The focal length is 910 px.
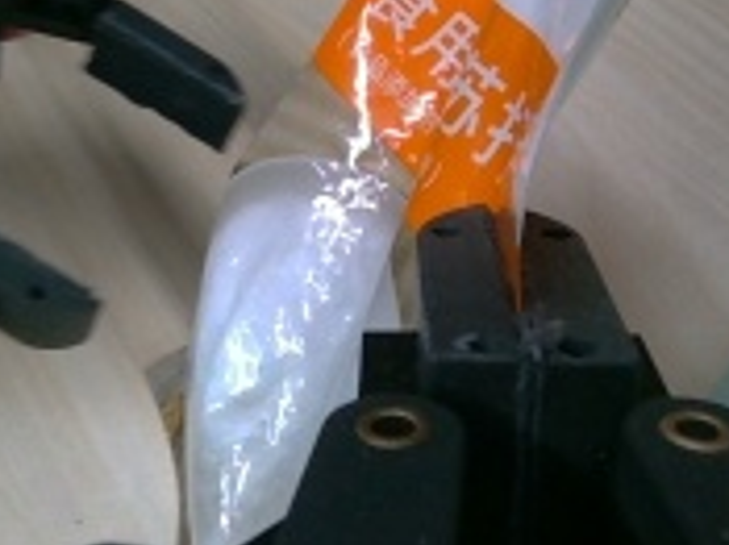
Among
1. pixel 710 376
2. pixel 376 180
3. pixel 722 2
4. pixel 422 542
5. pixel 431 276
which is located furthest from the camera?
pixel 722 2

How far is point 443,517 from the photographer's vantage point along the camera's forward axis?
62 mm

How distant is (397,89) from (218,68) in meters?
0.083

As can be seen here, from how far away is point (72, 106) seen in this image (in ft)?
1.002

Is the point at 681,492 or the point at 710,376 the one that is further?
the point at 710,376

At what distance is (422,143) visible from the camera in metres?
0.149

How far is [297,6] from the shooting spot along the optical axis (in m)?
0.295

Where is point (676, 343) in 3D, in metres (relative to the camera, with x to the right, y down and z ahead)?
(0.073, 0.016, 0.211)

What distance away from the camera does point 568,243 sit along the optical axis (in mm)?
108

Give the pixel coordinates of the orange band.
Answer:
(435,68)

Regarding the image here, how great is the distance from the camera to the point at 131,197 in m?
0.281

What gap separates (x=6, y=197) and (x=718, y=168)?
0.218m

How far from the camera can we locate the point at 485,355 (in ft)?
0.257

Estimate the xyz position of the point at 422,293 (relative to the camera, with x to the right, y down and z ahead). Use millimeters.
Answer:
(6, 2, 91)

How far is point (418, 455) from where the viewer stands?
0.227 ft

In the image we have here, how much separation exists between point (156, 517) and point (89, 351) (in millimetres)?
54

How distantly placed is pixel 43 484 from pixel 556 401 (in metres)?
0.203

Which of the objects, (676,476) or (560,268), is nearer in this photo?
(676,476)
